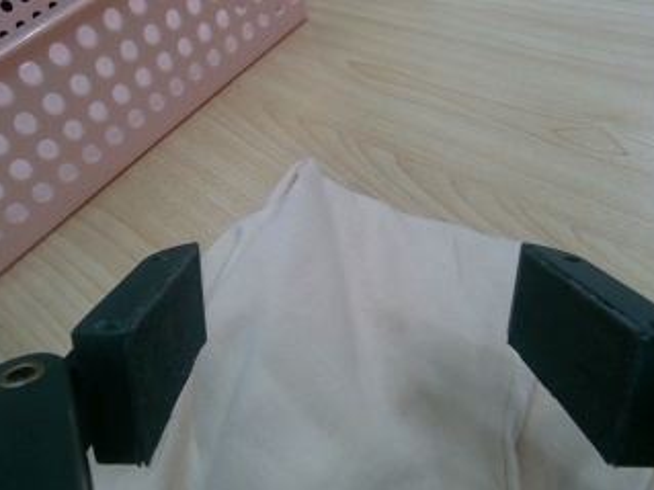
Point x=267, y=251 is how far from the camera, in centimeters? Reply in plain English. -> Point x=267, y=251 is at a depth of 14.0 cm.
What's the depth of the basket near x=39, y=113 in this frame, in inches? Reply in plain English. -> Measured from the camera, the basket near x=39, y=113 is 7.7 in away.
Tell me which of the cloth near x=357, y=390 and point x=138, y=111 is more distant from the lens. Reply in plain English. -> Between the cloth near x=357, y=390 and point x=138, y=111, the greater distance from the camera belongs to point x=138, y=111.
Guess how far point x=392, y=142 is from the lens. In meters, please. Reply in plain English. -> Point x=392, y=142 appears at a camera distance of 0.225 m.
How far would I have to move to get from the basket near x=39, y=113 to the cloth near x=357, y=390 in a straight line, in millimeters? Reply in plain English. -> The vector from the basket near x=39, y=113 to the cloth near x=357, y=390 has a length of 184 mm.
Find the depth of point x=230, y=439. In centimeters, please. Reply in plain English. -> Measured from the camera, point x=230, y=439 is 11.4 cm away.
